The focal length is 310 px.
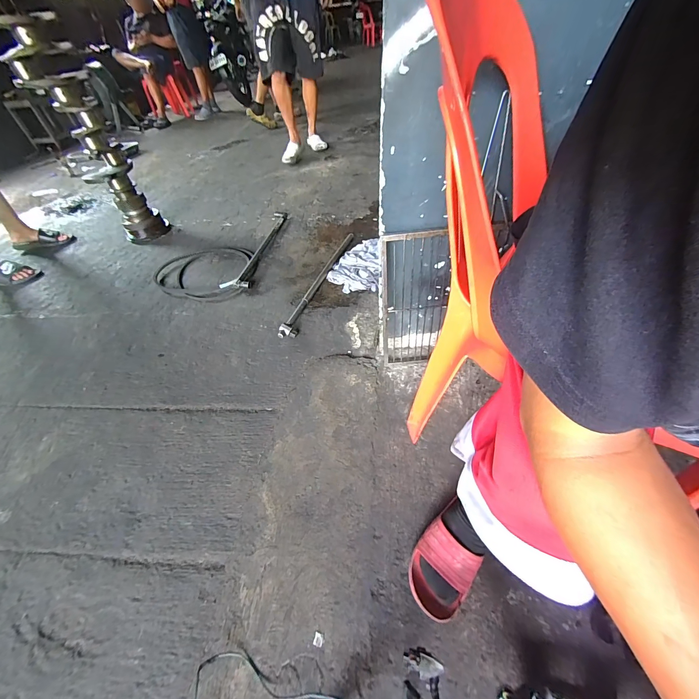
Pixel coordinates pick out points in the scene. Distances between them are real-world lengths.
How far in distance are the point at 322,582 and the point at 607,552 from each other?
0.599 m

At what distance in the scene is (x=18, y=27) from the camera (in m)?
1.076

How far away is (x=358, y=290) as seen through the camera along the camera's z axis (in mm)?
1201

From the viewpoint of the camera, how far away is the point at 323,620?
584 mm

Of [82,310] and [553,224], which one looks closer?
[553,224]

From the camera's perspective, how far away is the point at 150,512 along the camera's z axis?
80.8 cm

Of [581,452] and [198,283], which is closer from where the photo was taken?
[581,452]

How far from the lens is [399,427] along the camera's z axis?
80.8cm

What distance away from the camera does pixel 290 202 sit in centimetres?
178.3

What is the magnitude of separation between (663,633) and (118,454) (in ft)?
3.722

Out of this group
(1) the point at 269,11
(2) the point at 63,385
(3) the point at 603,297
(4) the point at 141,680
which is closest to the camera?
(3) the point at 603,297

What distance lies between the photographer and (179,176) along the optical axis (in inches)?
89.26

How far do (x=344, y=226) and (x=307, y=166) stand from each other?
894mm

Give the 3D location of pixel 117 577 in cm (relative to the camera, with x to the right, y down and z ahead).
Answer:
(-54.9, 53.8, 73.6)

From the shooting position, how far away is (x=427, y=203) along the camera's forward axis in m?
0.647

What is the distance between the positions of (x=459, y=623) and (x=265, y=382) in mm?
755

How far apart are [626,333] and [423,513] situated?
0.644 meters

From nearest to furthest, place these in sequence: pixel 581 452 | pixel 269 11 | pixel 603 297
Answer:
pixel 603 297 < pixel 581 452 < pixel 269 11

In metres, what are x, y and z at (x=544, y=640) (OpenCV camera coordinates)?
(0.328, 0.491, 0.524)

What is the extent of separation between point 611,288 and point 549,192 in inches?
2.10

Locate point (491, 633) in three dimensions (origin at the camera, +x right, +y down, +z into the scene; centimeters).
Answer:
(24.5, 49.0, 53.7)

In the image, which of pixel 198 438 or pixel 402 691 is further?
pixel 198 438

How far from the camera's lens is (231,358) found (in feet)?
3.537
